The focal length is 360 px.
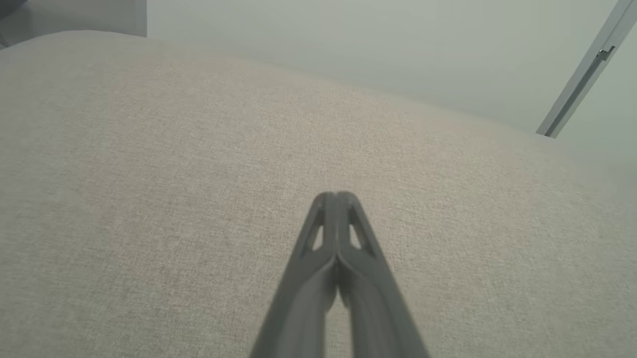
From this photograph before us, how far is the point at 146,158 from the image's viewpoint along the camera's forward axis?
271 mm

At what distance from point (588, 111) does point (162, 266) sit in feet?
3.32

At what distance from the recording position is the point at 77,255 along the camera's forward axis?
20.4cm

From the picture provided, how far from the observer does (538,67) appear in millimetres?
784

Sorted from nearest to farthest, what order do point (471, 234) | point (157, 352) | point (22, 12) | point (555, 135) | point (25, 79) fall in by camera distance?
point (157, 352)
point (471, 234)
point (25, 79)
point (555, 135)
point (22, 12)

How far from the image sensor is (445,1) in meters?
0.72

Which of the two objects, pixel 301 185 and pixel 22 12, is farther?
pixel 22 12

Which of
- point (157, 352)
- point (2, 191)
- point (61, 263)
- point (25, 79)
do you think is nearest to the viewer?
point (157, 352)

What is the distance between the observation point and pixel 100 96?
1.077 feet

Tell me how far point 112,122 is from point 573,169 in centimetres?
51.5

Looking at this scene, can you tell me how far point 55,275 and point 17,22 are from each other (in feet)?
5.66

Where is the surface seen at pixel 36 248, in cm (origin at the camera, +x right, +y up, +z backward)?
(-15.5, -3.8, -20.3)

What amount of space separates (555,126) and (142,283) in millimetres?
988

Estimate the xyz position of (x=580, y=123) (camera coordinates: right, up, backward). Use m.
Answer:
(0.667, 0.141, -0.859)

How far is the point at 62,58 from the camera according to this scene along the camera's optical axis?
388 mm

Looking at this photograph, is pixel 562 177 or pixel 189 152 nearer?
pixel 189 152

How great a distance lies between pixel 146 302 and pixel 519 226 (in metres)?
0.29

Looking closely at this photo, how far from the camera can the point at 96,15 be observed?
1.63 meters

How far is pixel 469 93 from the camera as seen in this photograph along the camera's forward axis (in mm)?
831

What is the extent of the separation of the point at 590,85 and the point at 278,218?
908 mm

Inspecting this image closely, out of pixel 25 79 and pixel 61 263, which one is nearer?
pixel 61 263

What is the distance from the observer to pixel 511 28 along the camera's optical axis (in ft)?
2.43

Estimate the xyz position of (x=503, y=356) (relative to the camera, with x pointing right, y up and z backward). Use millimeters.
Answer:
(115, -111, -214)
